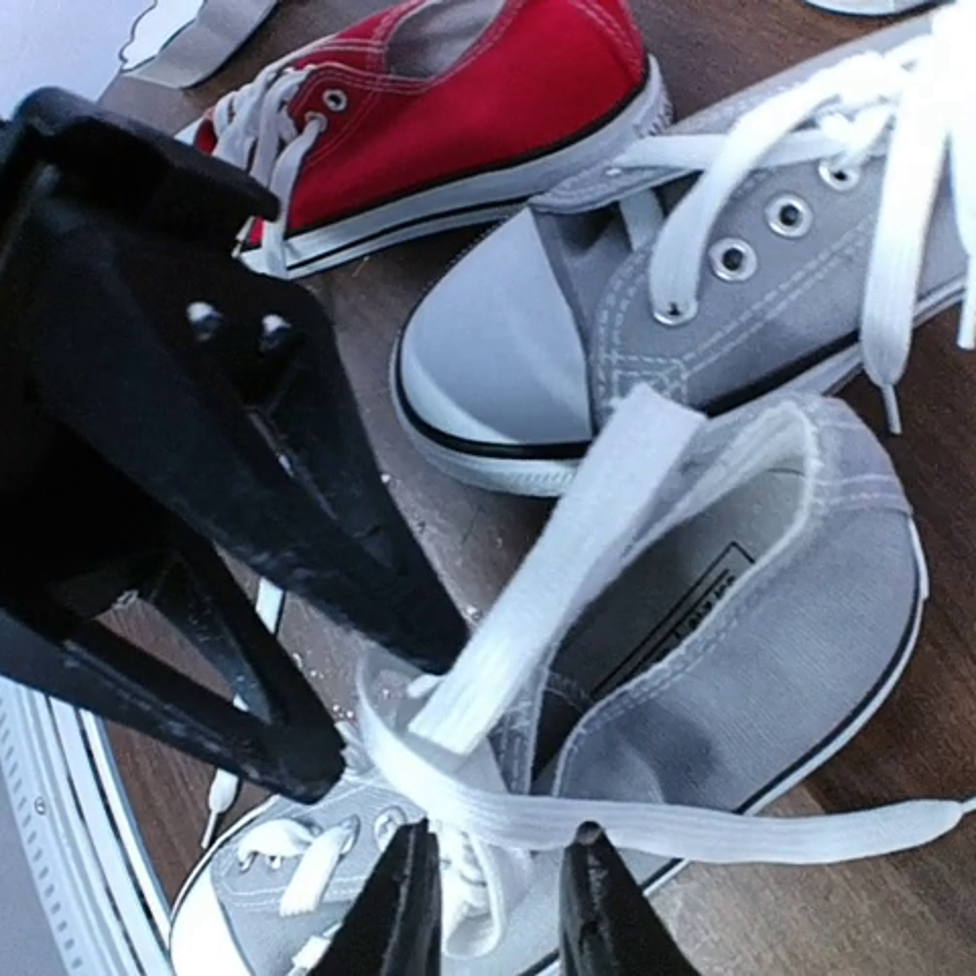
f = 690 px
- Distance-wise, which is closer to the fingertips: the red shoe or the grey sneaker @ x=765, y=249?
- the grey sneaker
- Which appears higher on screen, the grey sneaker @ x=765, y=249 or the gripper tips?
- the grey sneaker @ x=765, y=249
